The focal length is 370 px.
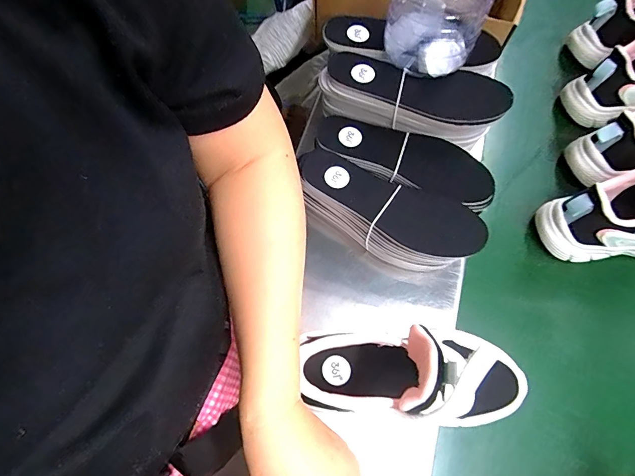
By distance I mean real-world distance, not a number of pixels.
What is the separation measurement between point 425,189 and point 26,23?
1.224ft

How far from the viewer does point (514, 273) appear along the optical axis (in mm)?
463

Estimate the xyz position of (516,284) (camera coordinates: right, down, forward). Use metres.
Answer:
(0.242, 0.056, 0.456)

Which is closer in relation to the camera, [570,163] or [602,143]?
[602,143]

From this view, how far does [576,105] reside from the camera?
1.718ft

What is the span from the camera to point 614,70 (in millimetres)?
474

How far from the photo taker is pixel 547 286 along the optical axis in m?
0.453

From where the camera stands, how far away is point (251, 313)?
0.249 m

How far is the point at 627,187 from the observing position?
43.4 centimetres

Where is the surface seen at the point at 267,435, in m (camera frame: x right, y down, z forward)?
(-0.031, 0.122, 0.230)

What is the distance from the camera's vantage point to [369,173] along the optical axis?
0.430m

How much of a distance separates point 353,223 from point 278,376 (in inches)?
8.44

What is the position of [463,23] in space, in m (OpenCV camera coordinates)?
(0.164, -0.240, 0.417)

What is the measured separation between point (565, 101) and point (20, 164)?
2.057ft

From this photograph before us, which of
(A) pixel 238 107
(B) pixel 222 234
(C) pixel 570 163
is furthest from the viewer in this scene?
(C) pixel 570 163

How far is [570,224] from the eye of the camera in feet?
1.415

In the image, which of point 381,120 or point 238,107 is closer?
point 238,107

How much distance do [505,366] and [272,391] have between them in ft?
0.774

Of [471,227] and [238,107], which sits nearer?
[238,107]

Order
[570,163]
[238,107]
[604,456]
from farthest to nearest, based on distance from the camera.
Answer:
[570,163], [604,456], [238,107]

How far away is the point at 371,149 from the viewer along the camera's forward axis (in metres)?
0.443

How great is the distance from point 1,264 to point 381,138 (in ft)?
1.292

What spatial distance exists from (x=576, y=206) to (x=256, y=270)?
0.358 m
